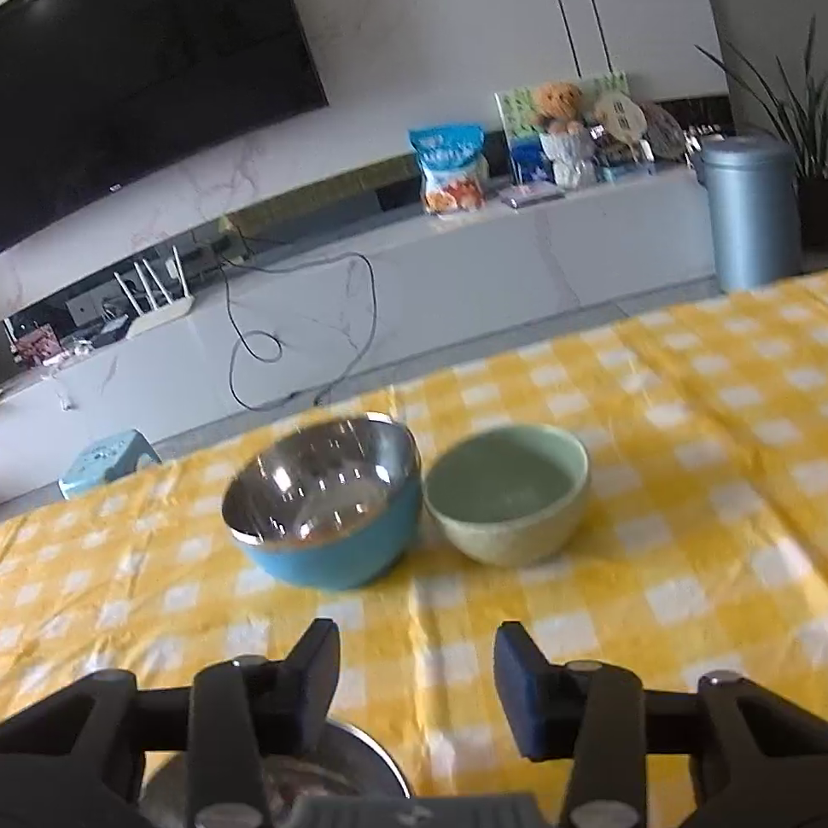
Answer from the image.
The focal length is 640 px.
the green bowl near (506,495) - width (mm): 91
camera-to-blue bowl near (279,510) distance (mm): 403
